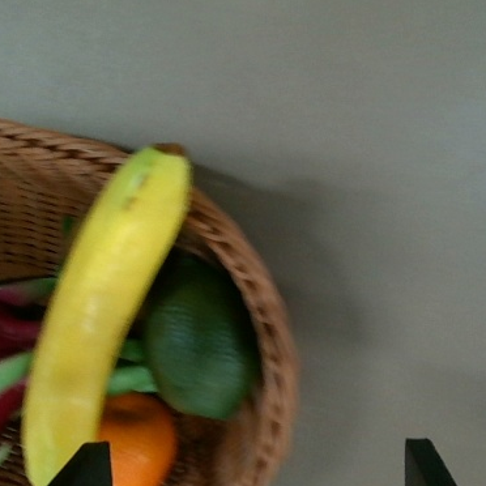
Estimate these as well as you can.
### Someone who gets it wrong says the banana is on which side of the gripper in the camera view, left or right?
Right.

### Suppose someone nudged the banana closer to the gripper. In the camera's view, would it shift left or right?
Right.

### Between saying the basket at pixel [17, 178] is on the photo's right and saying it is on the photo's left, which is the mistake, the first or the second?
The first.

